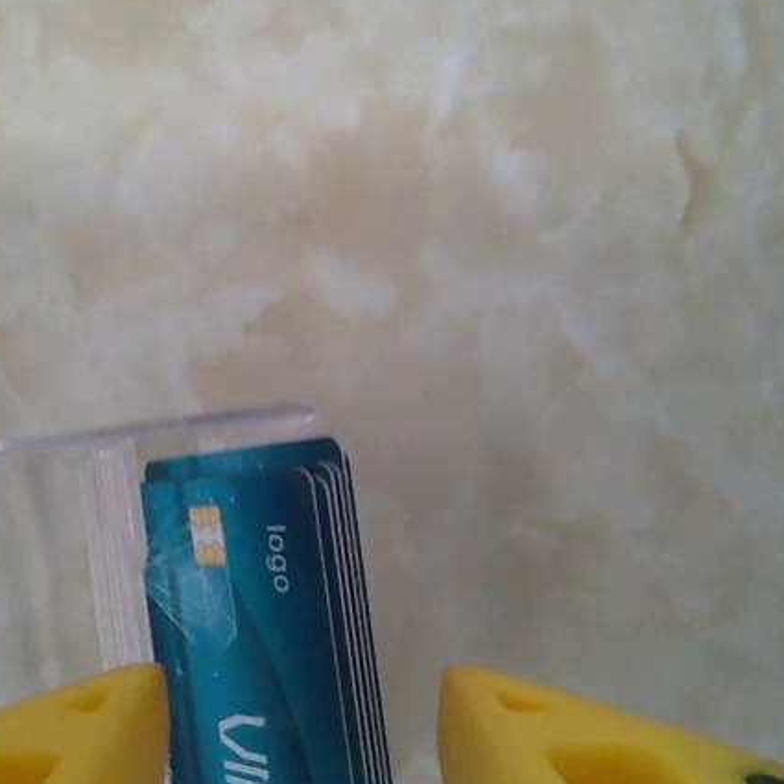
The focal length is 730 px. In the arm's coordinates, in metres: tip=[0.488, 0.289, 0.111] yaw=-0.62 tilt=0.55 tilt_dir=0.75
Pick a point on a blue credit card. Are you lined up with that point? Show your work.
Blue credit card: pixel (253, 576)
Where the gripper would land: (283, 651)
Error right in the image ≈ -0.005 m
Error up in the image ≈ 0.012 m
Image right, in the arm's axes = (cos(yaw), sin(yaw)) = (cos(-0.62), sin(-0.62)) = (0.814, -0.581)
Image up, in the arm's axes = (-sin(yaw), cos(yaw)) = (0.581, 0.814)
Move = error right · image right + error up · image up = -0.005 · (0.814, -0.581) + 0.012 · (0.581, 0.814) = (0.003, 0.013) m
Goal = tip + move = (0.488, 0.289) + (0.003, 0.013) = (0.491, 0.302) m
Distance to move = √(0.003² + 0.013²) = 0.013 m
Lined up (within 0.02 m)? 0.013 < 0.02, so yes
